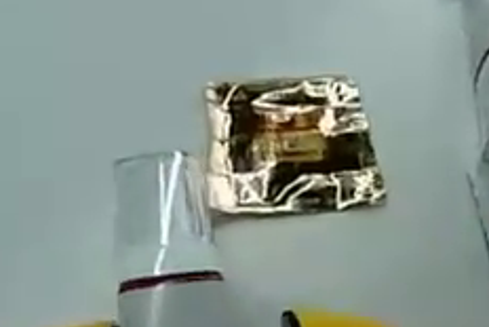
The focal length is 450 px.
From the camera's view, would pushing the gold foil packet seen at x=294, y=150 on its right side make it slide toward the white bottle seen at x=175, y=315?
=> yes
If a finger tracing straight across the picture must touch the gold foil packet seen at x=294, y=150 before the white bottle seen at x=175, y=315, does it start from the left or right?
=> right
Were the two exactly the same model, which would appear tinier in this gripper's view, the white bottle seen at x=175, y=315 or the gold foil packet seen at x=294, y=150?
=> the gold foil packet
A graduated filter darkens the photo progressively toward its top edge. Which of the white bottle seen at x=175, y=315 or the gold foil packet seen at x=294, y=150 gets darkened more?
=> the gold foil packet
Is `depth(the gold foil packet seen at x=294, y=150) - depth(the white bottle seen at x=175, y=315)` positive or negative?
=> positive
